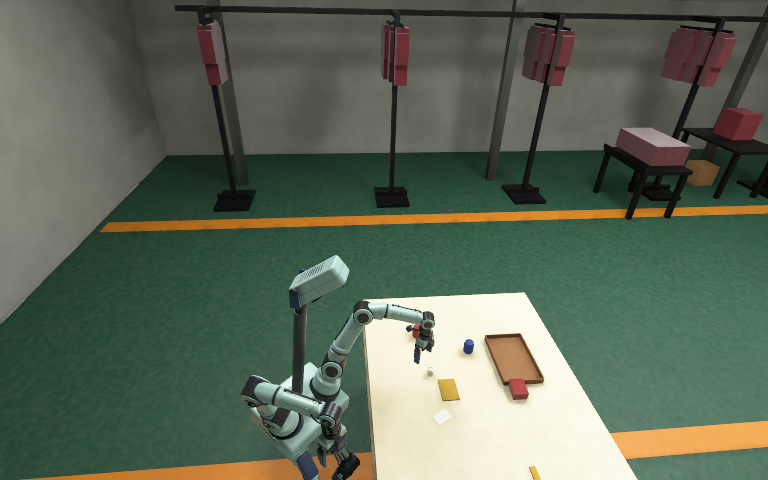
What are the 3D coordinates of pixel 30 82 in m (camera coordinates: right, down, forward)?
(-3.381, -1.506, 3.976)

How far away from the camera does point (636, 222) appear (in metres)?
5.345

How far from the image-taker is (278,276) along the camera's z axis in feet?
13.791

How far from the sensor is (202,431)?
2.747 m

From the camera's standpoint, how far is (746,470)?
260.4cm

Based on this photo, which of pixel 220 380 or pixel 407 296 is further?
pixel 407 296

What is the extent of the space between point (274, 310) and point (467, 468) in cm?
242.4

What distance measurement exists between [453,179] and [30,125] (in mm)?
5063

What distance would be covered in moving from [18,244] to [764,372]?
6.411 metres

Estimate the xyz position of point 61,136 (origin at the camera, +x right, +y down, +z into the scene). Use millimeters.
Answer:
(-3406, -1093, 4392)

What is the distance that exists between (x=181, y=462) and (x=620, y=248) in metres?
4.740

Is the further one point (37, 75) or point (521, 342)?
point (37, 75)

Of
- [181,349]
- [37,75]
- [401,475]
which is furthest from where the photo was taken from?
[37,75]

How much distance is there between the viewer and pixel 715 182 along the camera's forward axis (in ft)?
21.400

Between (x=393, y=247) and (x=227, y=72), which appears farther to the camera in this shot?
(x=227, y=72)

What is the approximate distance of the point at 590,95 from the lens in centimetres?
714.3

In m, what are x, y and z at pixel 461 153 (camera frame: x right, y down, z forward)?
(1.378, -1.538, 7.391)

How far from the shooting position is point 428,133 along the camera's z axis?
7.223 m

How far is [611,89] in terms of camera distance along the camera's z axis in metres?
7.123

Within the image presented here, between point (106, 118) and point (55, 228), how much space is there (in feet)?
5.676

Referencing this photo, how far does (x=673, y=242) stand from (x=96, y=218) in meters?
6.879

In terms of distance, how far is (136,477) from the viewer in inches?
97.52

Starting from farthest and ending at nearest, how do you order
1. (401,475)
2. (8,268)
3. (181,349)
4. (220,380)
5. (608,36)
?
(608,36), (8,268), (181,349), (220,380), (401,475)
